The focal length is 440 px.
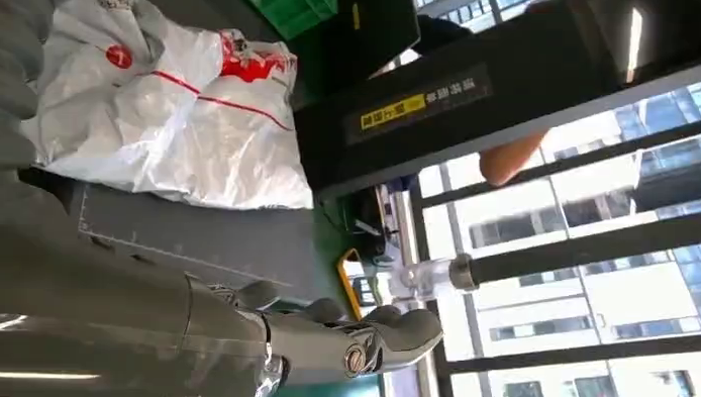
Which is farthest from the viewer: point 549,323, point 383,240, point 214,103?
point 549,323

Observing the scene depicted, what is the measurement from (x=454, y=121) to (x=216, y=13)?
368mm

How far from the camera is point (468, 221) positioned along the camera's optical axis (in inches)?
146.77

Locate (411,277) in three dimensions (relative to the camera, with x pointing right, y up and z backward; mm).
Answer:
(118, -154, -864)

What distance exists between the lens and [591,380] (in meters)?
2.908

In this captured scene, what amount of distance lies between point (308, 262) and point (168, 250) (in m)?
0.252

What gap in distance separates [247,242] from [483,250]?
332.2 centimetres

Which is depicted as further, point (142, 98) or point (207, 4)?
point (207, 4)

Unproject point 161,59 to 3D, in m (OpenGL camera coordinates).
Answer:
(-0.146, 0.107, -0.327)

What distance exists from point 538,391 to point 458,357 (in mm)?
574

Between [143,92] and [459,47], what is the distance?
0.429 metres

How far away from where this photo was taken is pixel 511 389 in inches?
122.06

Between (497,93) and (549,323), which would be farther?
(549,323)

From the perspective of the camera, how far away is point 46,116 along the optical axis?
0.935ft

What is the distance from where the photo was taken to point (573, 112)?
514 mm

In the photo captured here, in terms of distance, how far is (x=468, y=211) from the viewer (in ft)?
12.323

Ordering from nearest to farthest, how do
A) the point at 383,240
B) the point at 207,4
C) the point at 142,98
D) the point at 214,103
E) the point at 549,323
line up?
the point at 142,98 → the point at 214,103 → the point at 207,4 → the point at 383,240 → the point at 549,323

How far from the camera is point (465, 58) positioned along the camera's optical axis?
58.6 centimetres

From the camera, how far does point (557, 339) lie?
10.331 ft

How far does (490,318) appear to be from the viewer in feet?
11.172

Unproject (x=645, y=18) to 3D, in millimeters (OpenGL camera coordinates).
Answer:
(329, 201, -498)

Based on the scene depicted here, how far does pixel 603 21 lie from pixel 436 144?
0.234 m

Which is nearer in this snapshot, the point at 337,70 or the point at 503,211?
the point at 337,70
